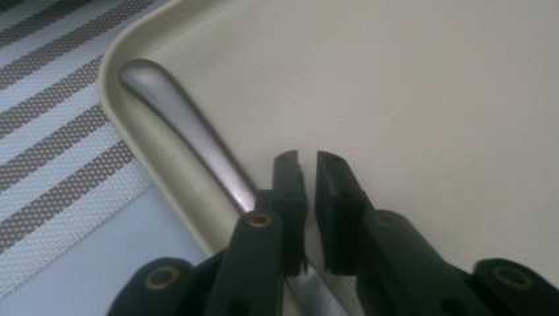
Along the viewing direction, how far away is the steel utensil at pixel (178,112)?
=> 0.124 metres
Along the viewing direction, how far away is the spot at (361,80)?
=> 0.134 metres
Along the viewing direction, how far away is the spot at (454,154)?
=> 0.124 metres
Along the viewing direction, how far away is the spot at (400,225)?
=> 0.069 metres
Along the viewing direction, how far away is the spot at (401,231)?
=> 0.067 metres
